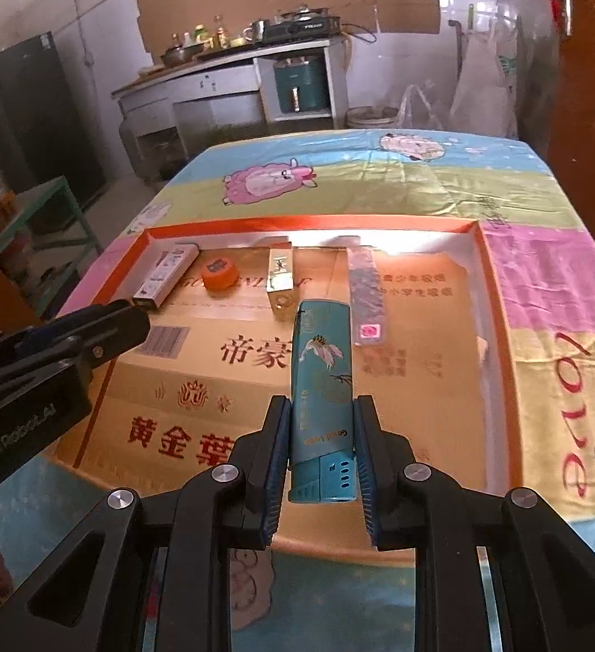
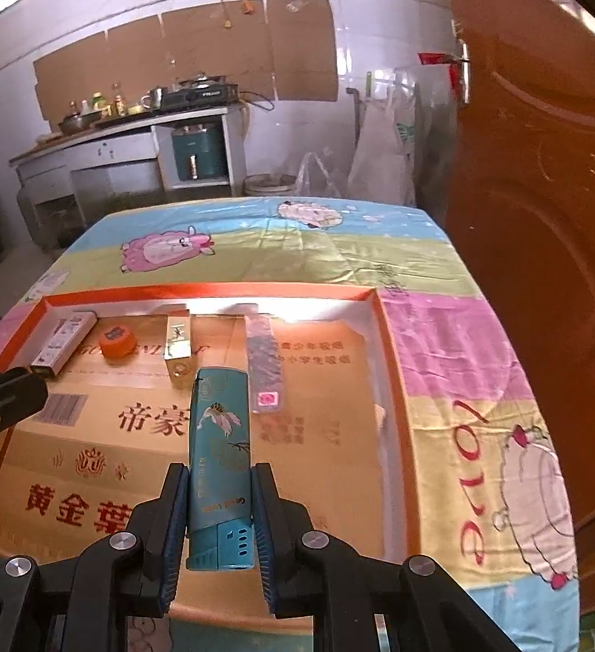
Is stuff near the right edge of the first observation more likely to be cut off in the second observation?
no

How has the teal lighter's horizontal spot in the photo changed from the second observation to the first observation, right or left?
right

